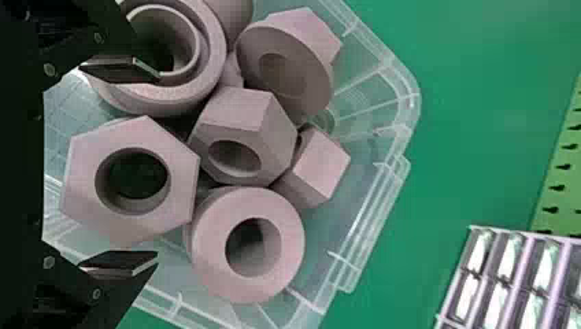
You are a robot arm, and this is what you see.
What is the depth value of the surface at (219, 288), in cm? Round it. Don't use digits.
Twenty-three centimetres

The surface at (178, 248) is further than the surface at (207, 315) by how much, in cm? Round it. Don't use digits.
Twelve centimetres

How far is the surface at (509, 177) located from the surface at (178, 248), in cm? Round it. Don't use digits.
Fifty-nine centimetres

How much distance separates the camera from the surface at (543, 213), in cm? Round it. Don't use digits.
Fifty-seven centimetres

